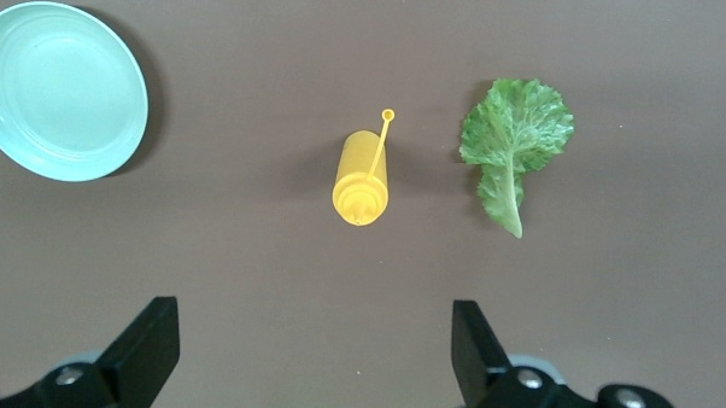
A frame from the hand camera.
If the gripper's fingertips can go 200 millimetres, is the green lettuce leaf too far away to reach in a straight line?
a) No b) Yes
b)
What's the sideways direction that gets the gripper in line with the yellow squeeze bottle?
a) left b) right
b)
in the photo, does the yellow squeeze bottle have to go down or up to get to the green lettuce leaf?
a) up b) down
a)
